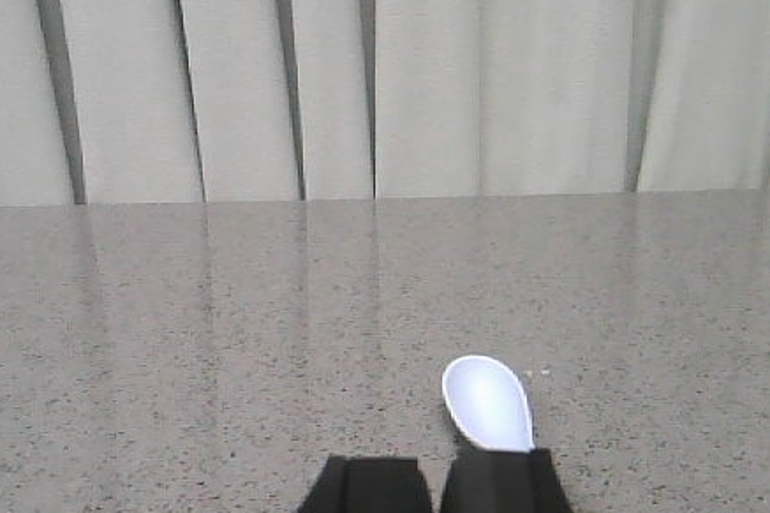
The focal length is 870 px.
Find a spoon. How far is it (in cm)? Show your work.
Position in the image: (485, 399)
Endpoints: (452, 414), (525, 396)
Apparent span = sqrt((525 - 452)^2 + (414 - 396)^2) = 75 px
Physical span ≈ 3.4 cm
Distance from the camera = focal length * physical span / apparent span = 870 * 3.4 / 75 = 39.4 cm
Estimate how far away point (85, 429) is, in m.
0.39
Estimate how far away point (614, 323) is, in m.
0.50
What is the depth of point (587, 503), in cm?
33.8
